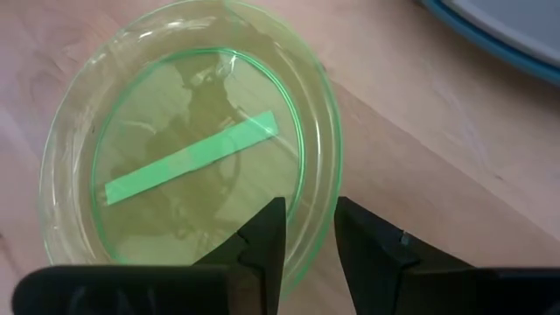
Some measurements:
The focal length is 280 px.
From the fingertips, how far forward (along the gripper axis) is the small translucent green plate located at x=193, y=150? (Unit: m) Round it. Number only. 0.03
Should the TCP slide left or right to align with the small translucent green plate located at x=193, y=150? left
